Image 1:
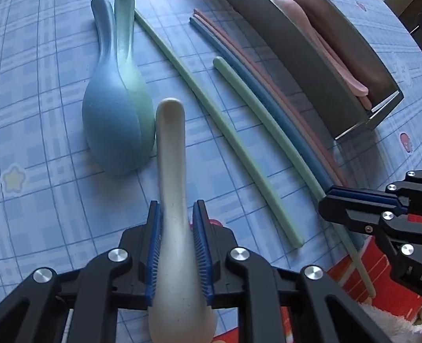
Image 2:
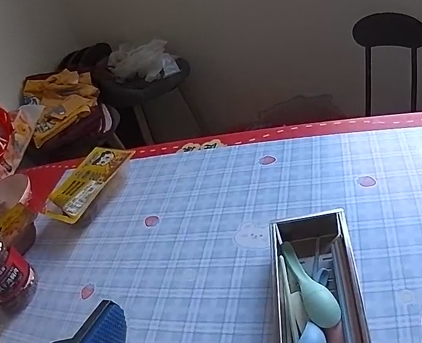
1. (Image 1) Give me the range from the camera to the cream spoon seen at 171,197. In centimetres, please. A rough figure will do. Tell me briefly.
Somewhere near 13 centimetres.
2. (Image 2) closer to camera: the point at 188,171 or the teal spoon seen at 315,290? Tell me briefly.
Looks like the teal spoon seen at 315,290.
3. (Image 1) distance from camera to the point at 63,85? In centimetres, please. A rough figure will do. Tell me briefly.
Somewhere near 13 centimetres.
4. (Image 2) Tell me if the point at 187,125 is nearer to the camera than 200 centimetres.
yes
